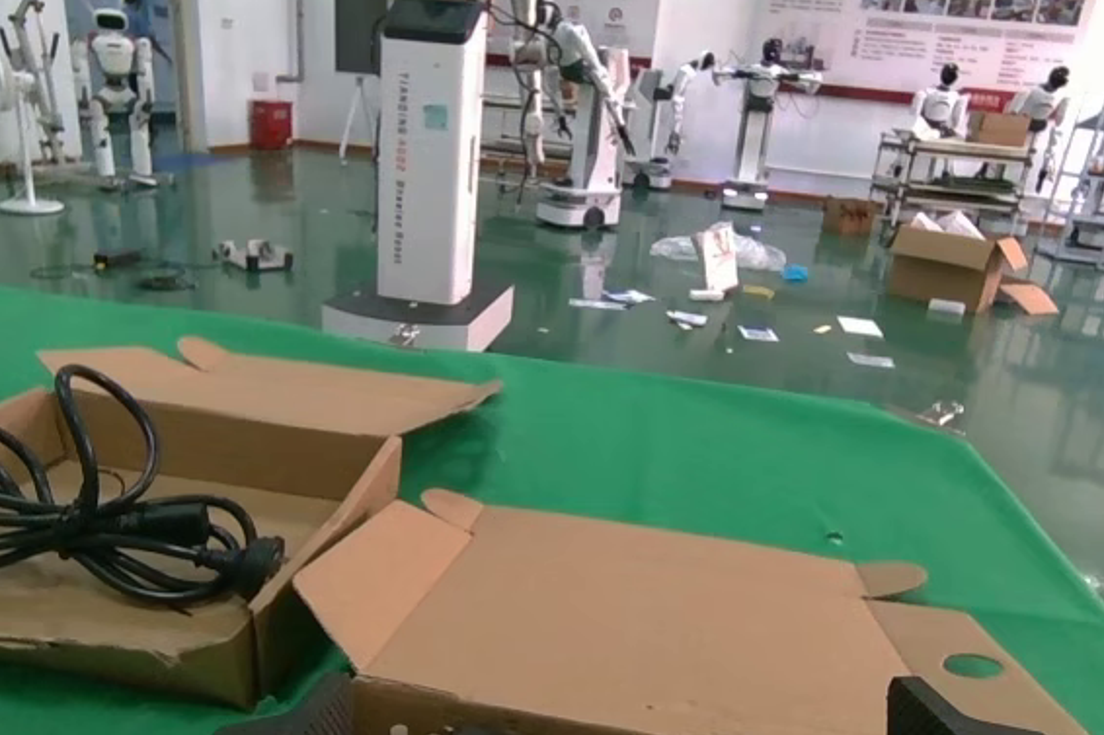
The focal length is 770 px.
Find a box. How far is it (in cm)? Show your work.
Pixel: (710, 673)
Edge pixels: (328, 630), (1078, 728)
Span in the image = √((1078 - 328)² + (728 - 630)²) = 756 px
Actual span ≈ 32.6 cm
Distance = focal length · actual span / span in the image = 770 · 32.6 / 756 = 33.2 cm
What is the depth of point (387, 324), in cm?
243.3
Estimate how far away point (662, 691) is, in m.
0.314
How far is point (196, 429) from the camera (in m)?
0.501
